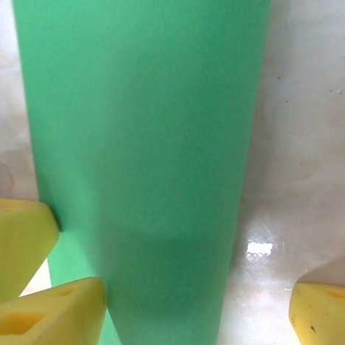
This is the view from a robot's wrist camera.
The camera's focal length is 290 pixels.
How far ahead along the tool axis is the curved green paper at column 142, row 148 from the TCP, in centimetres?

0.7 centimetres.

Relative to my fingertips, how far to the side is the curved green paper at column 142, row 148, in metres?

Left: 0.016 metres.

